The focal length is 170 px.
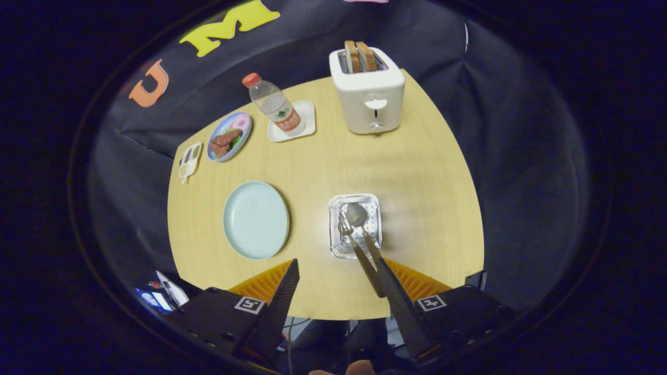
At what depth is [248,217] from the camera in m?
0.36

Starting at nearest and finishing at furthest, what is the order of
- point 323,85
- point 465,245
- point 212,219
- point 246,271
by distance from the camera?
1. point 465,245
2. point 246,271
3. point 212,219
4. point 323,85

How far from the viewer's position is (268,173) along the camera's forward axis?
1.289 feet

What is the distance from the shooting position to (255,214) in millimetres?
361

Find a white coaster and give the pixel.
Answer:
(305,124)

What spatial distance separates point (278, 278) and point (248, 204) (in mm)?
326

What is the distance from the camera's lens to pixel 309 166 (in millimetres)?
373

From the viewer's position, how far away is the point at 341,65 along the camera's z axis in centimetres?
24.8

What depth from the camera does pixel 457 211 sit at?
11.00 inches

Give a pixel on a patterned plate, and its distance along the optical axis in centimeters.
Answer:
(230, 136), 43.3 centimeters

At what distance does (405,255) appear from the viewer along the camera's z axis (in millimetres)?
279

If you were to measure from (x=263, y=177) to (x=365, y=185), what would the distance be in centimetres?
24.8

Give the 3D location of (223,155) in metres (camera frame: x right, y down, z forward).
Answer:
(-0.354, -0.123, 0.416)

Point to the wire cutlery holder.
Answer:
(355, 225)

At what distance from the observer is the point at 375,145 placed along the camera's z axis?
35.5 cm

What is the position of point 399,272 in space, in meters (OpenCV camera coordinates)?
(0.047, 0.072, 0.107)

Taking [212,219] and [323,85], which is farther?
[323,85]

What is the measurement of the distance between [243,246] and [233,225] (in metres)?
0.07

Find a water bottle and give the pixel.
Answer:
[274, 104]

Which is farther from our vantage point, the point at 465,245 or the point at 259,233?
the point at 259,233

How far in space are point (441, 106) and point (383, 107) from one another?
72.8cm
